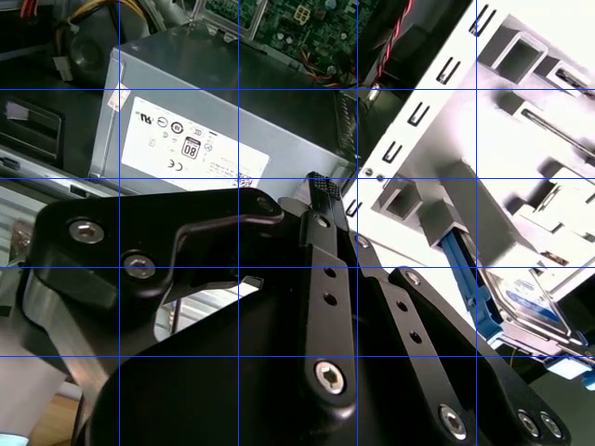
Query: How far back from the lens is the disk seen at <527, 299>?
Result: 31.6cm
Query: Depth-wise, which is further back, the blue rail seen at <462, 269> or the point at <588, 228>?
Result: the point at <588, 228>
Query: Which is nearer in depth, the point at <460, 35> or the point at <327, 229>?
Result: the point at <327, 229>
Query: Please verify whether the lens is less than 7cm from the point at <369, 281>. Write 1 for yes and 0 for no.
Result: 0
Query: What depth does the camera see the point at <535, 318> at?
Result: 29.6cm
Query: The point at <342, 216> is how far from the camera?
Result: 14.3cm
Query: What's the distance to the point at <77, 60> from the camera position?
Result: 32.3cm
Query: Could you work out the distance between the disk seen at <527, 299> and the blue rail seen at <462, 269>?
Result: 5.9cm
